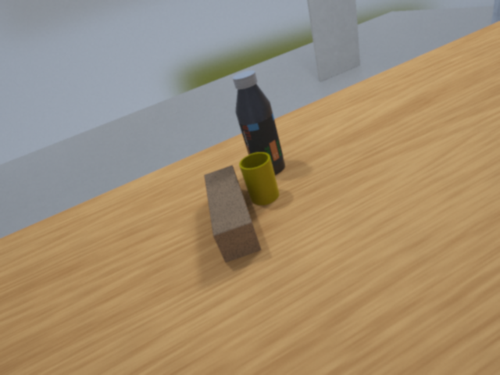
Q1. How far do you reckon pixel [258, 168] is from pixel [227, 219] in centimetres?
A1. 7.9

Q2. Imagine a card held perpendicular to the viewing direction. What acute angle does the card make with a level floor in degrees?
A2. 57

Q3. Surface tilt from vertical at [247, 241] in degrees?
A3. 0

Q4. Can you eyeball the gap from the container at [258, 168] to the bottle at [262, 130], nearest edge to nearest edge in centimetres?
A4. 2.6

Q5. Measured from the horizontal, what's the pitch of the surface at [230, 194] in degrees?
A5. 0

